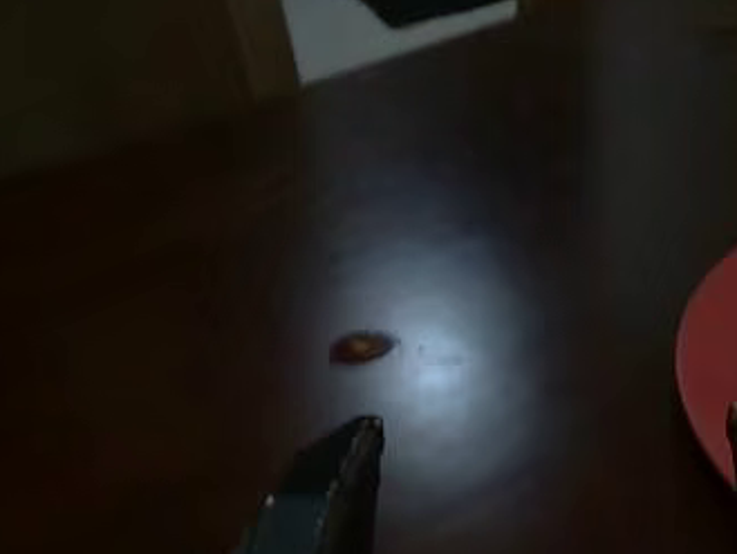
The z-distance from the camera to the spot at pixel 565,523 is 30.0cm.
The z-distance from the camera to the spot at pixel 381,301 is 41.9cm.
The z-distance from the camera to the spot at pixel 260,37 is 101.2cm.
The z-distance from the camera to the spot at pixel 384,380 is 37.6cm.
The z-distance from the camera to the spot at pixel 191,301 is 44.0cm.
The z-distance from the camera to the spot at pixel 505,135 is 52.4cm.
